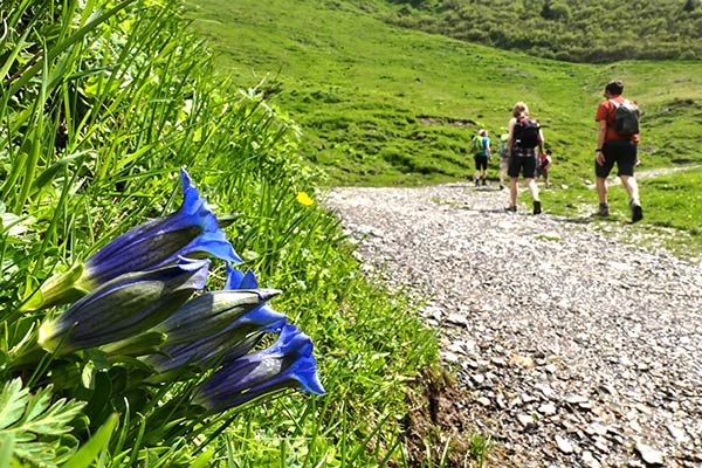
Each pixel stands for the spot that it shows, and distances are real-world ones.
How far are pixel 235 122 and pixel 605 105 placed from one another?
1000 cm

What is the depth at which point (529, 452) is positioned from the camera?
13.5 ft

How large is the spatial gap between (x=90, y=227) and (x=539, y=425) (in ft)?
12.8

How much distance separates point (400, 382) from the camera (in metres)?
3.35

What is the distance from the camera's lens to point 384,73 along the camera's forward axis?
53.0 metres

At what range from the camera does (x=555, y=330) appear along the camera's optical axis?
19.5 ft

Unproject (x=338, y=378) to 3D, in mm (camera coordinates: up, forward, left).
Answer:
(-664, 2625, 56)

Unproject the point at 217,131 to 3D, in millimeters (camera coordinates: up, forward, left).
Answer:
(451, 2518, 590)

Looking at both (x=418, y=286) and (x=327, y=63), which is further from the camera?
(x=327, y=63)

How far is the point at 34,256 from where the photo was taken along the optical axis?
1264 mm

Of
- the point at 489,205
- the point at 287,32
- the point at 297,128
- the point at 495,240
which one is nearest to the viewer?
the point at 297,128

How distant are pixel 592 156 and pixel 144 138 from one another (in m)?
30.1

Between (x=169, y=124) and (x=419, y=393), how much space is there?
7.33ft

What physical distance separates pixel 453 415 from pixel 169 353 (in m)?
3.40

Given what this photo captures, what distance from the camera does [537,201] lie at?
13.0m

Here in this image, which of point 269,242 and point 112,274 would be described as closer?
point 112,274

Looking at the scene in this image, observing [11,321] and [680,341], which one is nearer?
[11,321]

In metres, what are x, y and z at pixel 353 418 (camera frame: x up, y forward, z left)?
(-0.87, 2.71, -0.01)

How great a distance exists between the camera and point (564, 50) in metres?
72.7

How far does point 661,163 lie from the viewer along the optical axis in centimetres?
3055

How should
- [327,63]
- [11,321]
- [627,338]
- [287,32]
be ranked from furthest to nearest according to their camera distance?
[287,32] > [327,63] > [627,338] > [11,321]

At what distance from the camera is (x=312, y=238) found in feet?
12.0

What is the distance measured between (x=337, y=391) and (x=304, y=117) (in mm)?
26882
